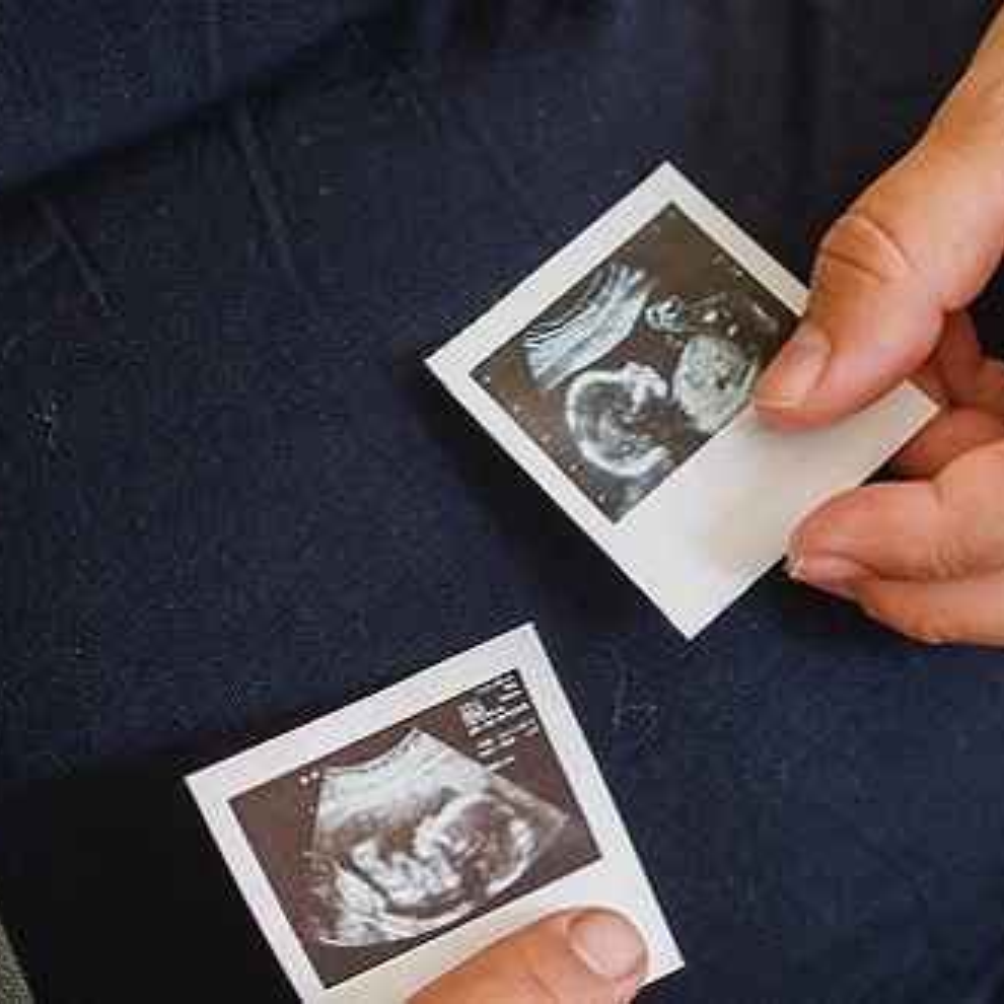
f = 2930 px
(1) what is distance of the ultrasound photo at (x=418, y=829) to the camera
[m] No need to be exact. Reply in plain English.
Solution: From the viewpoint of this photo, the ultrasound photo at (x=418, y=829) is 0.48 metres away.
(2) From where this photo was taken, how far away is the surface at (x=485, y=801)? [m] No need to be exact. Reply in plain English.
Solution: Looking through the camera, the surface at (x=485, y=801) is about 0.49 metres away.
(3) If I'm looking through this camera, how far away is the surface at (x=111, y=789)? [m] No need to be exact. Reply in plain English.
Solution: Looking through the camera, the surface at (x=111, y=789) is about 0.47 metres away.
